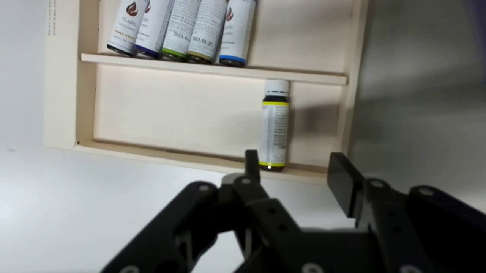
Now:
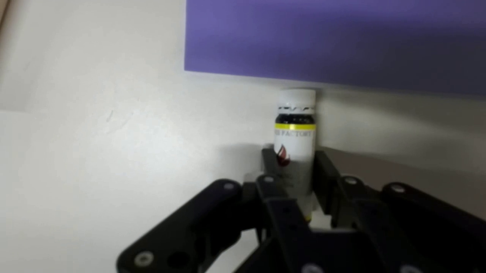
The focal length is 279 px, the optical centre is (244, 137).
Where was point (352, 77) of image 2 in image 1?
out of view
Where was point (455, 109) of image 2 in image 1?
out of view
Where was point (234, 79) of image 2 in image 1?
out of view
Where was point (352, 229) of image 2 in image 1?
on the gripper
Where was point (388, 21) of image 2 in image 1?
out of view
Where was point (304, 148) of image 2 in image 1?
moved
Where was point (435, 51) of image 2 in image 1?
out of view
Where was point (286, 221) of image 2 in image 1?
on the gripper
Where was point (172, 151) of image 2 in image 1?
out of view
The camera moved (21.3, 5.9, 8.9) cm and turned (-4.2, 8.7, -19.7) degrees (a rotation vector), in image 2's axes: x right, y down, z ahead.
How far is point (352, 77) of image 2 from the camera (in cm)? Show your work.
In image 1: out of view, so can't triangulate
Depth by eye ≈ 17.2 cm
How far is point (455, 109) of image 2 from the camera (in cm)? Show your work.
In image 1: out of view, so can't triangulate
Depth by eye ≈ 17.3 cm
